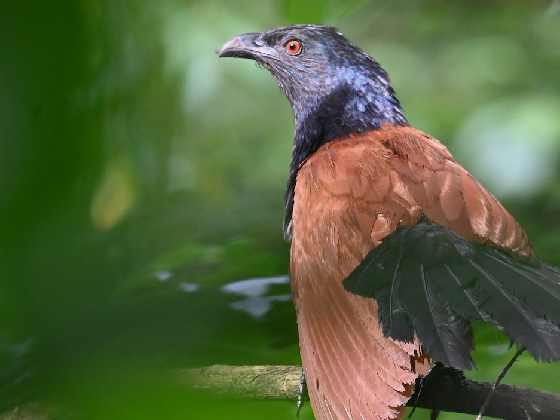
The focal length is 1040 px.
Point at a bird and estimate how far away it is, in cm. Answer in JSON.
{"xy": [405, 250], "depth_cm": 64.9}
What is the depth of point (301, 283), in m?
0.695
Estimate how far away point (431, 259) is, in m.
0.641
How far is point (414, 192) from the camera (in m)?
0.723
